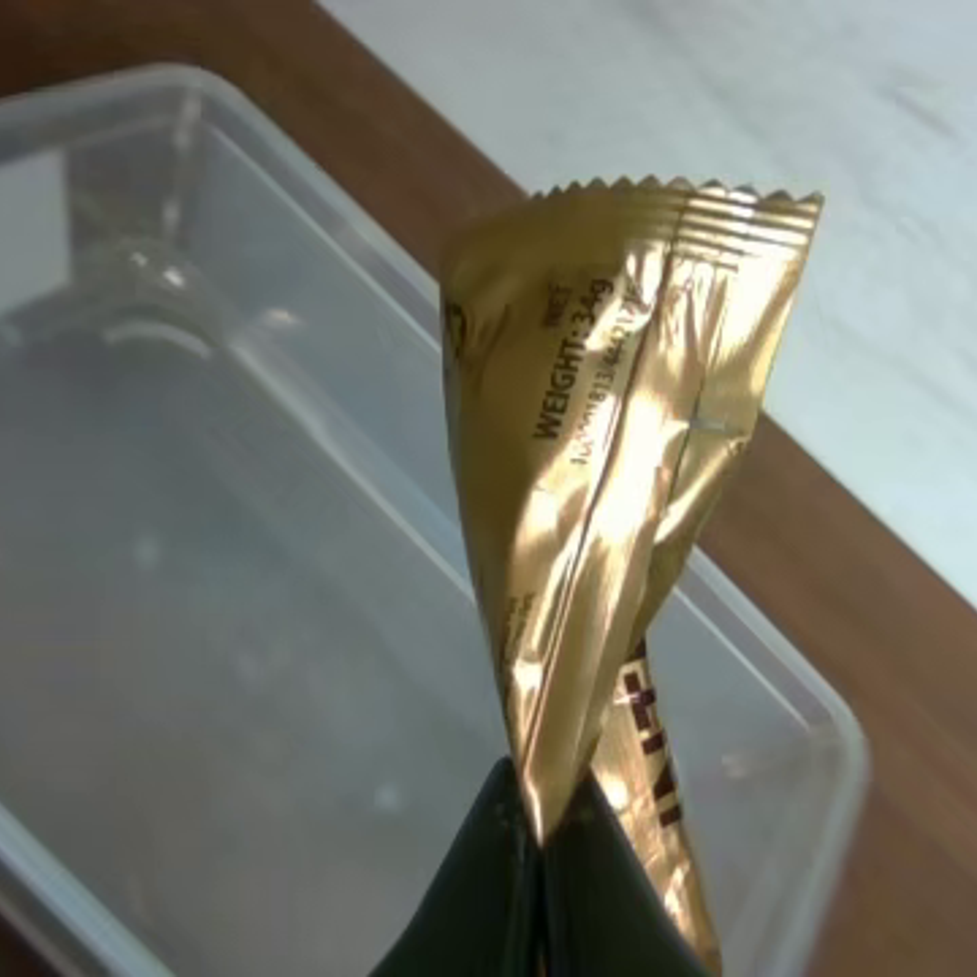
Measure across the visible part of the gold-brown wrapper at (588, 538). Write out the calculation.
Real size ≈ 6.0 cm
Edge pixels: (549, 832), (637, 187)
Apparent size = √((637 − 549)² + (832 − 187)²) = 651 px
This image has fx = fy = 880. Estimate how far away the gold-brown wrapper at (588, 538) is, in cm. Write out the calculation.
Distance from the camera = focal length × real size ÷ apparent size = 880 × 6.0 ÷ 651 = 8.1 cm
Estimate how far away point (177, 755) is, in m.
0.288
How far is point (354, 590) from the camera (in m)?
0.344
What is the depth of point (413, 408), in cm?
33.2
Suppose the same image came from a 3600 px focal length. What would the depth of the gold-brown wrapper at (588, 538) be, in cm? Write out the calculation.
Distance from the camera = focal length × real size ÷ apparent size = 3600 × 6.0 ÷ 651 = 33.2 cm
